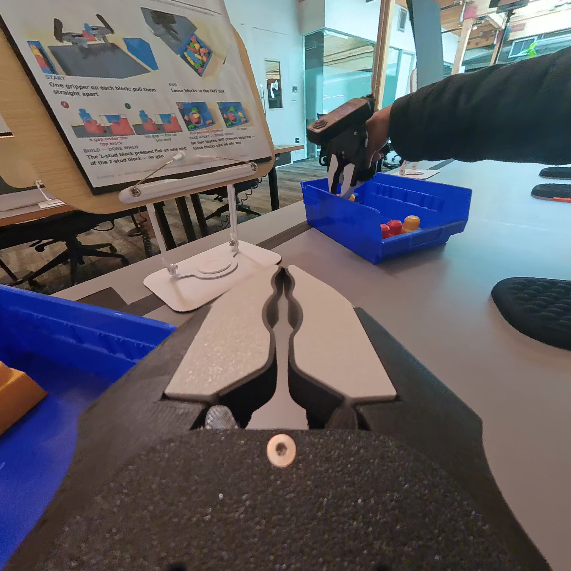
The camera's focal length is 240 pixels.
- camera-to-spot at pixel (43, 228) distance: 128 centimetres
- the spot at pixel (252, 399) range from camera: 7 centimetres
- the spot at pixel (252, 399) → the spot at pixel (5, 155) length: 172 centimetres
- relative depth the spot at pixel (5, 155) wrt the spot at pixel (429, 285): 70 centimetres
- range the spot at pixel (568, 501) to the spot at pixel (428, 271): 30 centimetres
